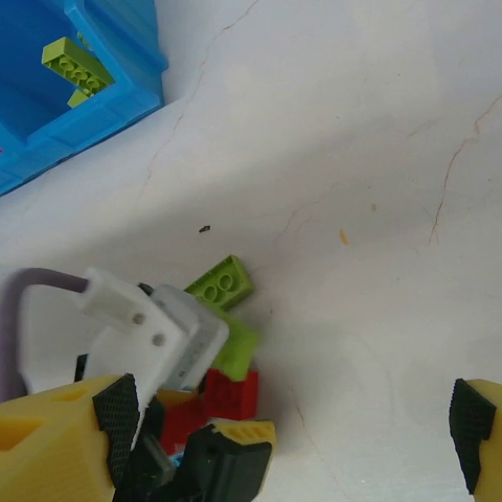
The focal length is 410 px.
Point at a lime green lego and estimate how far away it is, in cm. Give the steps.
Pixel: (224, 287)
Opposite edges: (209, 271), (235, 304)
Size in the image = √((235 - 209)² + (304 - 271)²) = 42 px
Real size ≈ 3.4 cm
Distance from the camera = focal length × real size / size in the image = 410 × 3.4 / 42 = 33.2 cm
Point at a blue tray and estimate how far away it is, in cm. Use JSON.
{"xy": [10, 98], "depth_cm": 39.8}
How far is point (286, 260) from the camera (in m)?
0.31
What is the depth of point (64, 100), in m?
0.46
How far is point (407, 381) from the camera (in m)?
0.26
